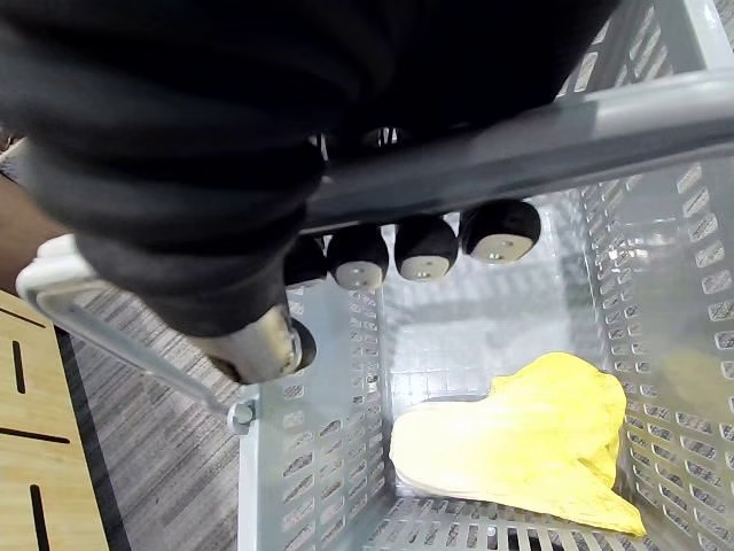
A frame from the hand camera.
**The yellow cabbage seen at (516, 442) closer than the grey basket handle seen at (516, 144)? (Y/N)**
N

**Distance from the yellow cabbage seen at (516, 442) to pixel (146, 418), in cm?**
96.2 centimeters

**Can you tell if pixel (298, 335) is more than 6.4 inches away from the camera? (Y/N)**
N

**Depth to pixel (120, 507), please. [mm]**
820 millimeters

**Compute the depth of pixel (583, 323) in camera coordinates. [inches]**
11.6 inches

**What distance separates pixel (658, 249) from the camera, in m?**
0.189 meters

